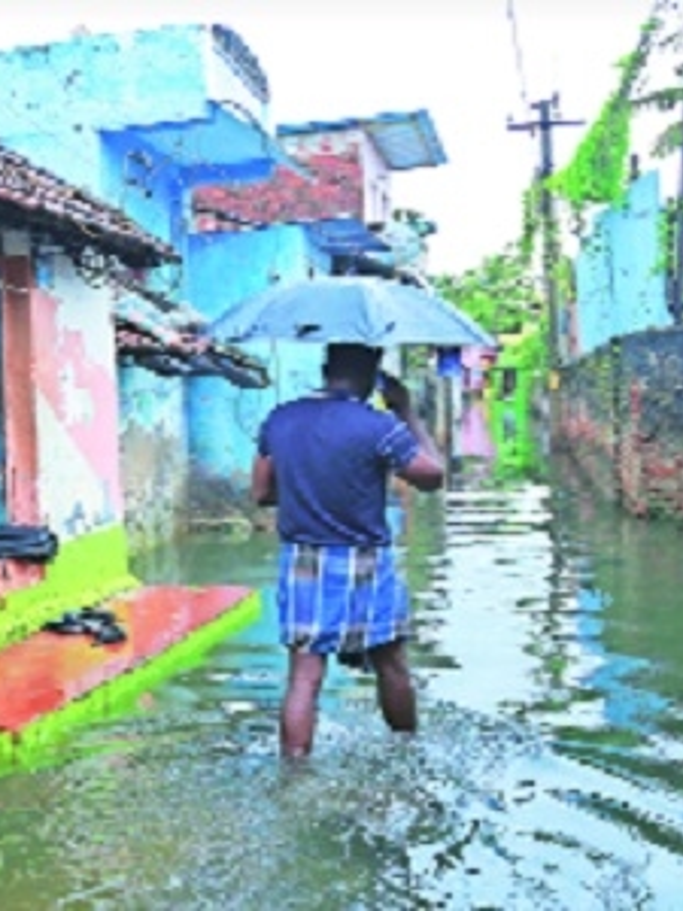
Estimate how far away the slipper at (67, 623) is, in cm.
807.0
